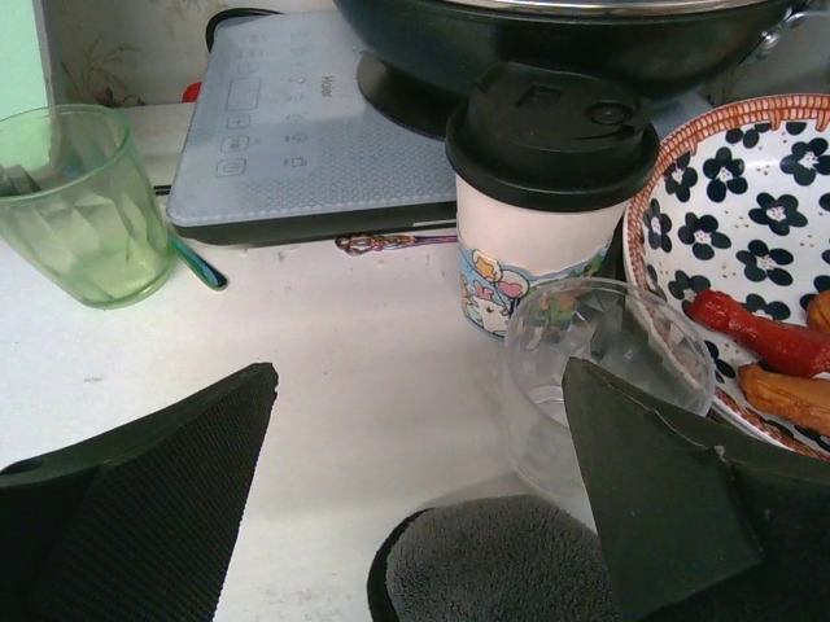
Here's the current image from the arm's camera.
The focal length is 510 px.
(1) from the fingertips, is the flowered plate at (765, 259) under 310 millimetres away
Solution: Yep.
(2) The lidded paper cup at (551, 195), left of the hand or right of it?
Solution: right
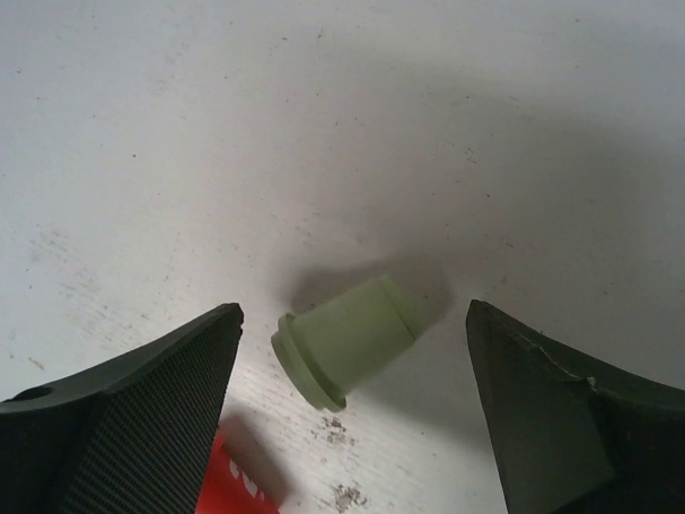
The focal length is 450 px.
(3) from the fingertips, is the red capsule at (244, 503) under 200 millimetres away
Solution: Yep.
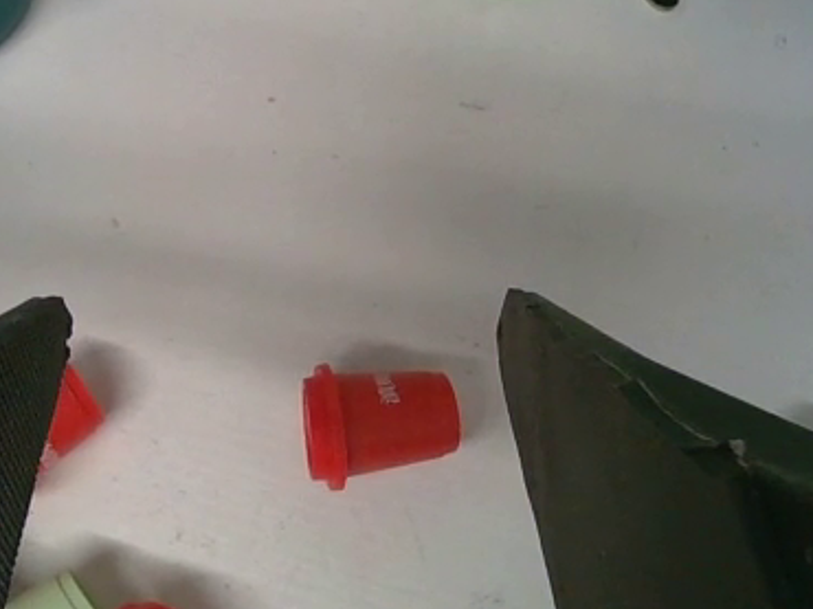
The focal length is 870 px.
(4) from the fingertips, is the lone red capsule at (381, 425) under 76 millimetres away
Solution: Nope.
